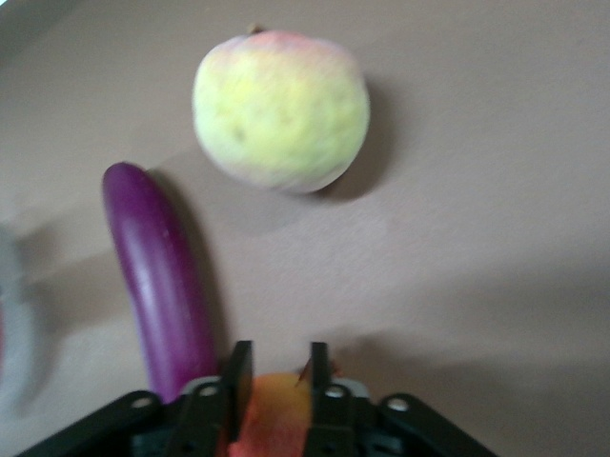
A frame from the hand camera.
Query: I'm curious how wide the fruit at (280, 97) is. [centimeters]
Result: Around 7.9 cm across.
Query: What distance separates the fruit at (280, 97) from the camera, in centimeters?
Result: Approximately 14.1 cm.
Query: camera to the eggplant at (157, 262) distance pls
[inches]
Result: 8.0 in from the camera.
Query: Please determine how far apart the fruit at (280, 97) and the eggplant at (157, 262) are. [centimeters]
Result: Estimated: 11.8 cm.
